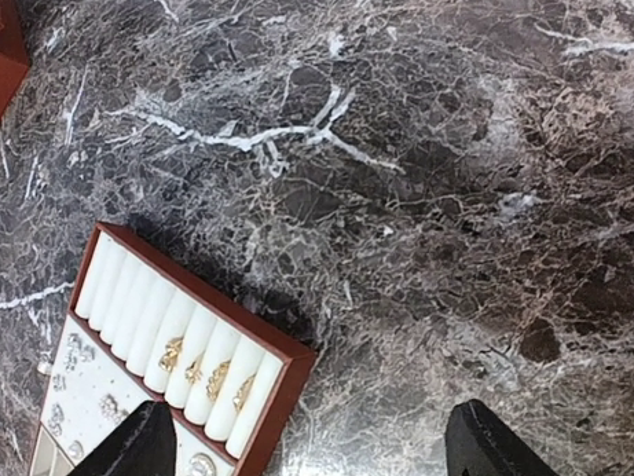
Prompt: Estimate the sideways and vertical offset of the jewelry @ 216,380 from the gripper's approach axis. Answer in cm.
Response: Shift 4.2 cm left and 7.5 cm down.

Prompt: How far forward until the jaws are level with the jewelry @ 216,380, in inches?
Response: The jewelry @ 216,380: 3.1 in.

